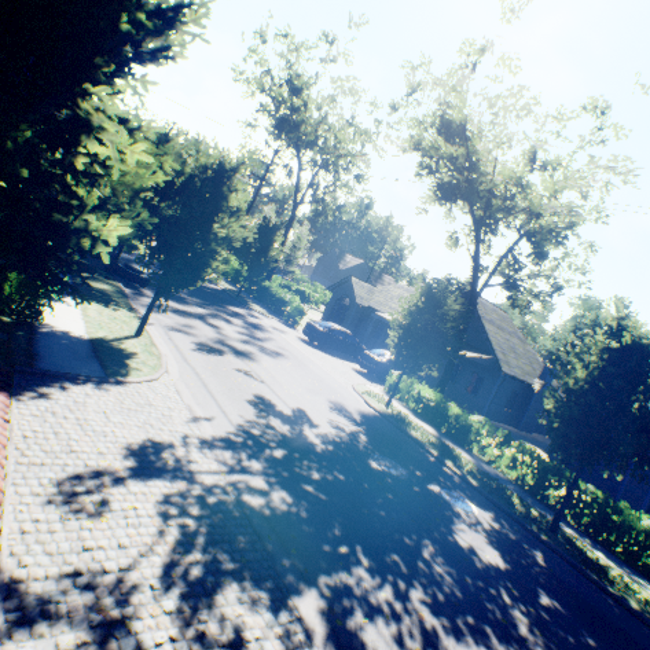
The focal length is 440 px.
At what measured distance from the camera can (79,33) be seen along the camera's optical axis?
7.67 metres

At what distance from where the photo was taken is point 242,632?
5.39m

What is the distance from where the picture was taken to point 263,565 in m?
6.64

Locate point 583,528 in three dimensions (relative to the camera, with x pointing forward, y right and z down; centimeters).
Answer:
(1446, 867, 677)

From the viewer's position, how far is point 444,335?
18.0m

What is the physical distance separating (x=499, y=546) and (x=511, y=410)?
873 inches

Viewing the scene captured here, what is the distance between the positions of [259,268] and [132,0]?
24.2 metres

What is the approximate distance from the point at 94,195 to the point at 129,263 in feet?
44.6

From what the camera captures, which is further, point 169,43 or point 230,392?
point 230,392

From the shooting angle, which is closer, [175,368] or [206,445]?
[206,445]

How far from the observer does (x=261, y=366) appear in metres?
17.3

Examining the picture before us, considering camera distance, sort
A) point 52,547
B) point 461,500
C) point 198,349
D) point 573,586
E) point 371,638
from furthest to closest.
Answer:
point 198,349 > point 461,500 > point 573,586 > point 371,638 > point 52,547

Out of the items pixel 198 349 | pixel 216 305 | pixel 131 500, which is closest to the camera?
pixel 131 500

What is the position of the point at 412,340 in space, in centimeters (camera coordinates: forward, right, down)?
(1831, 376, 60)

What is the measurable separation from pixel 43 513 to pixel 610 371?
13.2 m

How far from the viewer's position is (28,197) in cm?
818

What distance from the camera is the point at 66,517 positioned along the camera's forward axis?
605 centimetres

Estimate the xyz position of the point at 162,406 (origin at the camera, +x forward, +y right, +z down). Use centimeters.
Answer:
(1023, -353, 176)

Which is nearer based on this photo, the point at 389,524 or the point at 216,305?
the point at 389,524

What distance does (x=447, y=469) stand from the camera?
15023 mm

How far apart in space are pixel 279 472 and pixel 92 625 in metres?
4.99

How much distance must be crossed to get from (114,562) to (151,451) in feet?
8.93

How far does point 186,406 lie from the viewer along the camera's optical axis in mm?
10796
